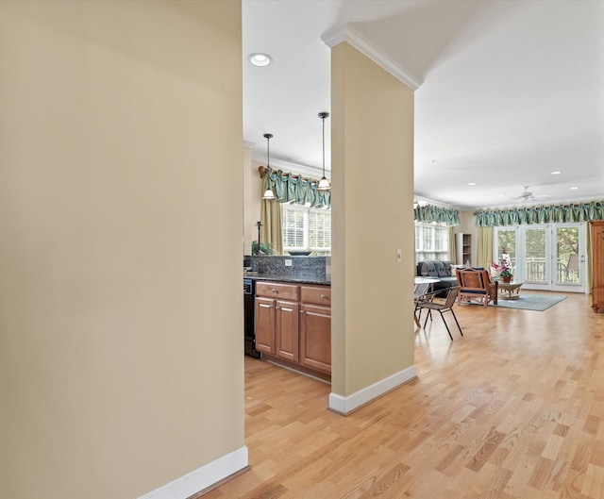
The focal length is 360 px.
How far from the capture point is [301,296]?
329 cm

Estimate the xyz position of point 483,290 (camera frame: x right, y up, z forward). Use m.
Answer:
(3.73, -0.83, 7.29)

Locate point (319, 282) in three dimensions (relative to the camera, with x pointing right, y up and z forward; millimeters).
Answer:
(152, -288, 3094)

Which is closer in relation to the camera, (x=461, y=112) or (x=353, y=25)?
(x=353, y=25)

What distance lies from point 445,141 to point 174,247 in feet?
15.5

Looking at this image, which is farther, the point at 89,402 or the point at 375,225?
the point at 375,225

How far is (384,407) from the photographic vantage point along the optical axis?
2668 mm

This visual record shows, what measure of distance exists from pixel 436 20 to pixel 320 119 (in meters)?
1.96

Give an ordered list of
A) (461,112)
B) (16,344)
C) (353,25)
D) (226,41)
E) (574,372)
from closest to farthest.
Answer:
(16,344) < (226,41) < (353,25) < (574,372) < (461,112)

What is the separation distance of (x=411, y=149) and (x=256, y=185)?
300 centimetres

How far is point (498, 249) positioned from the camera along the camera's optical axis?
11625mm

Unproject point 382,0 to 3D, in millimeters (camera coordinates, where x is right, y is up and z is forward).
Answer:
(521, 1607, 2291)

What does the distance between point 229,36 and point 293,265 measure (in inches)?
105

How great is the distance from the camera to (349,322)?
262cm

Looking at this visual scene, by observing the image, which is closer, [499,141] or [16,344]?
[16,344]

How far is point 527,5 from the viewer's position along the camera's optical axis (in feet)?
7.71

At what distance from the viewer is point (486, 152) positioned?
5770mm

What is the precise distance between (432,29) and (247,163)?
3.29 m

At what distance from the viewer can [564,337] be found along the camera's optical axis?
16.0 ft

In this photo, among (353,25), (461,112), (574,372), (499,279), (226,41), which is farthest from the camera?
(499,279)

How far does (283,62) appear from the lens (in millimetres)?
3033

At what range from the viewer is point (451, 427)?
235cm

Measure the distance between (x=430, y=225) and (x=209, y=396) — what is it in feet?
33.7
